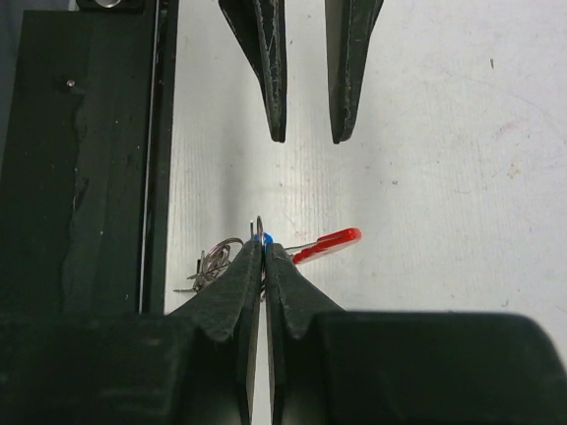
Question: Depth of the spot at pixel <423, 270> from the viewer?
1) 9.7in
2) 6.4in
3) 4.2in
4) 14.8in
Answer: 4)

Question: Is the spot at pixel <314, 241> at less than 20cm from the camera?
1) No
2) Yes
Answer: 1)

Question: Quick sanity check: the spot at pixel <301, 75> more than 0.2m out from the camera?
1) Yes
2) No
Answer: 1)

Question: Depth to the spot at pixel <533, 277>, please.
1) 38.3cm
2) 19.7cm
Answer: 1)

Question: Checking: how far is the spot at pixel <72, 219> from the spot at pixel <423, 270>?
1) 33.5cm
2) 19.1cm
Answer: 1)

